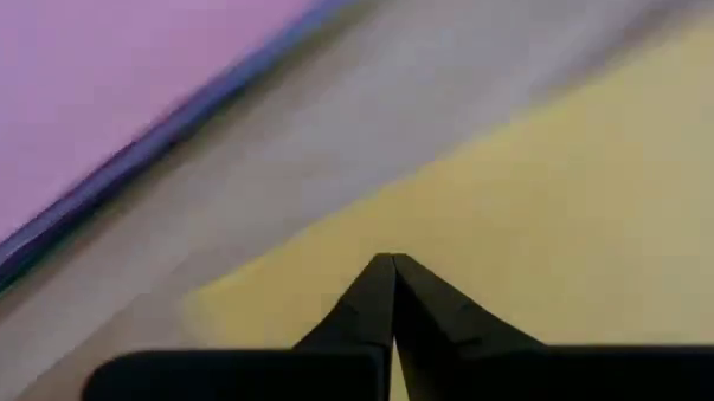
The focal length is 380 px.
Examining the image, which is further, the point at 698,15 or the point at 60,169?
the point at 698,15

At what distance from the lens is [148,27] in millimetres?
173

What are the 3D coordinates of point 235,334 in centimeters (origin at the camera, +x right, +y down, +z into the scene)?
(-4.5, 4.9, 14.1)

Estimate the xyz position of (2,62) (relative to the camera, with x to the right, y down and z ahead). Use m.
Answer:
(-0.152, -0.059, 0.166)

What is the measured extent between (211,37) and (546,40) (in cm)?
16.2

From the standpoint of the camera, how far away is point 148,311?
15.1cm

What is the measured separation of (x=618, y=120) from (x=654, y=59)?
3.9 cm

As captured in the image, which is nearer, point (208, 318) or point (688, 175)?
point (208, 318)

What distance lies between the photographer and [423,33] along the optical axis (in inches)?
7.43

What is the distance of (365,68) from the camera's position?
0.600 feet

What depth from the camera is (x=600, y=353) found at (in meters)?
0.036

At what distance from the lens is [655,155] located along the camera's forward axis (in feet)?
0.601

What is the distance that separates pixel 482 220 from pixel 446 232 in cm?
1.7

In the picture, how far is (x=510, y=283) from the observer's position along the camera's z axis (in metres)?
0.164

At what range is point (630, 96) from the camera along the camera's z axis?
0.189m

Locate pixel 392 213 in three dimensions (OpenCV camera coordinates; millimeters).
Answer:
(16, 6, 171)

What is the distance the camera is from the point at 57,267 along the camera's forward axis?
0.494 ft

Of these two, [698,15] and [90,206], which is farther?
[698,15]

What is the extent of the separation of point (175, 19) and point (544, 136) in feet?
0.589

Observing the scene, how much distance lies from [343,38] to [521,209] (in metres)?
0.116

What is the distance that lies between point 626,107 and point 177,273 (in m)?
0.223
